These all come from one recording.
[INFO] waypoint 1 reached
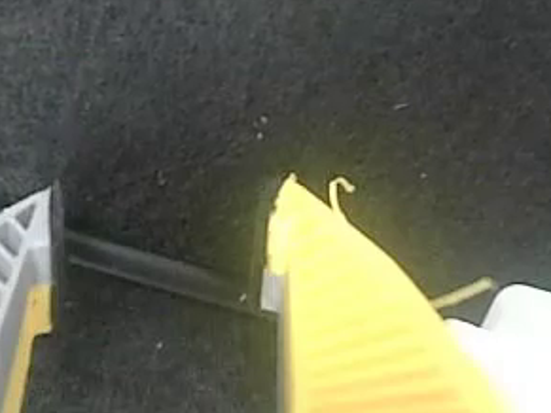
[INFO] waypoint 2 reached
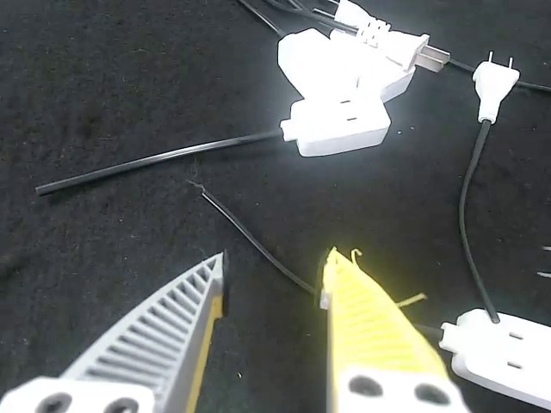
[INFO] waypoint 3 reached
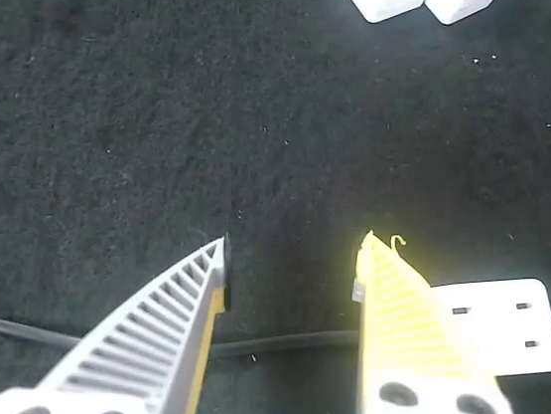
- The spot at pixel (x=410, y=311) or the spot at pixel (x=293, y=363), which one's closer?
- the spot at pixel (x=410, y=311)
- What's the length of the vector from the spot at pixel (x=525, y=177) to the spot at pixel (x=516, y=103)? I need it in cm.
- about 3.5 cm
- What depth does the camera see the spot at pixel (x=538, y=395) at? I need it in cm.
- about 15.9 cm
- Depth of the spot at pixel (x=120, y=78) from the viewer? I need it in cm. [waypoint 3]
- about 18.7 cm
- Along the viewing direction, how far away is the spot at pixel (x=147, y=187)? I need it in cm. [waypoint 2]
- about 20.8 cm
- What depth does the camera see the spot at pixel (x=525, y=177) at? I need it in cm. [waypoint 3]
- about 18.5 cm
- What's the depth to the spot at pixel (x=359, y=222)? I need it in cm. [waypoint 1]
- about 13.6 cm
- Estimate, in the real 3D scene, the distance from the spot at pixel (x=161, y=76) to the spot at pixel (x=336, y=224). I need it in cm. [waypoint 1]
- about 3.2 cm
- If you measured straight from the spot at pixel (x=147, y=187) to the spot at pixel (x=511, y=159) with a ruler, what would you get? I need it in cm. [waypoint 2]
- about 20.3 cm
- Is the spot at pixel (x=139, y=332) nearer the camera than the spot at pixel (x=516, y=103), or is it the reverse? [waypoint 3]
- the spot at pixel (x=139, y=332)
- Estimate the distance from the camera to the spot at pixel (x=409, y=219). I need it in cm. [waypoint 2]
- about 20.4 cm
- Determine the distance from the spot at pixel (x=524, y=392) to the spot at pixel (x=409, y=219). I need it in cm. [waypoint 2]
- about 8.8 cm
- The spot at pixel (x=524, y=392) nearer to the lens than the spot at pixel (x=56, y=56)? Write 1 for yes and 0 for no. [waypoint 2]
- 1
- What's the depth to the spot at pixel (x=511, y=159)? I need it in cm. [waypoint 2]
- about 22.3 cm
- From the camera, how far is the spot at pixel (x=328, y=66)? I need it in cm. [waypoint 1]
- about 12.8 cm
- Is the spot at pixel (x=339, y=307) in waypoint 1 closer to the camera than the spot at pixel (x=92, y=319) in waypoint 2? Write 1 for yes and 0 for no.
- 1
